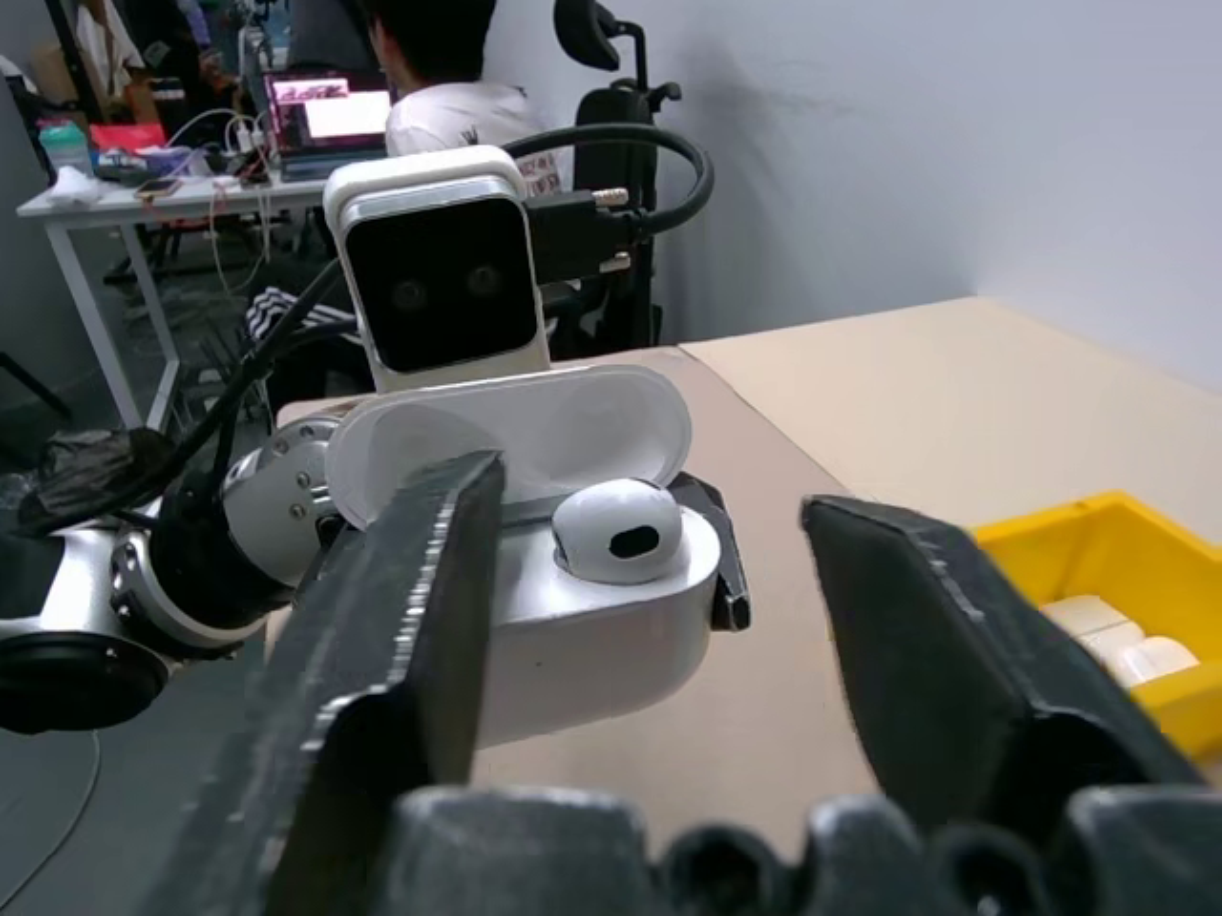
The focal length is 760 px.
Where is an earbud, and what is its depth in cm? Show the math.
Pixel: (617, 529)
Edges: (554, 531), (680, 531)
Apparent size = 680 - 554 = 126 px
Physical size ~ 1.9 cm
Distance = focal length * physical size / apparent size = 760 * 1.9 / 126 = 11.5 cm
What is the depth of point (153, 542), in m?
0.28
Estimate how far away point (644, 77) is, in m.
1.22
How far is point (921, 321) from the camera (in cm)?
83.6
